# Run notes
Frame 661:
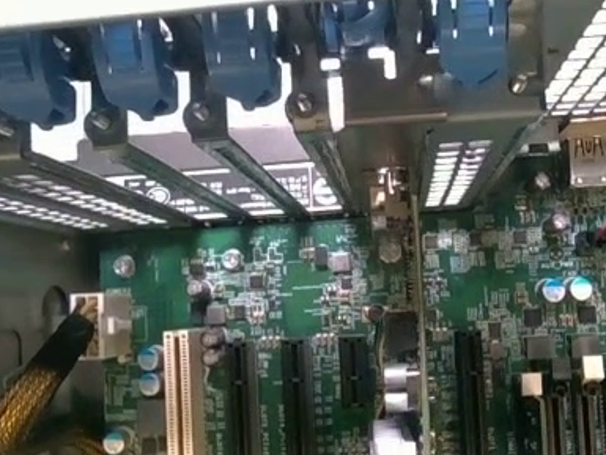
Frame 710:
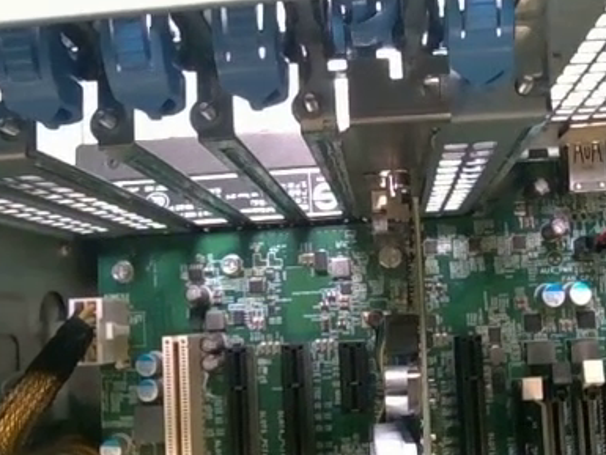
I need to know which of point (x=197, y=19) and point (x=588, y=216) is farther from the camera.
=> It would be point (x=588, y=216).
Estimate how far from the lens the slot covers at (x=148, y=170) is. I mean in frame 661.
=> Depth: 5.9 in.
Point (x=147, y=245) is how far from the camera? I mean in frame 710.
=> The camera is 9.4 in from point (x=147, y=245).
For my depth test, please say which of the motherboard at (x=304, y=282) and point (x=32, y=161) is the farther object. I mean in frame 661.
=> The farther one is the motherboard at (x=304, y=282).
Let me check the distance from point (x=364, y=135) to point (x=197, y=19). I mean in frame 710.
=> Best guess: 1.5 in.
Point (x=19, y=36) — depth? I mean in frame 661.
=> 4.5 in or so.
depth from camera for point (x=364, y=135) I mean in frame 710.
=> 5.0 in, roughly.
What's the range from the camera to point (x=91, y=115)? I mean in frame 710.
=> 5.1 in or so.
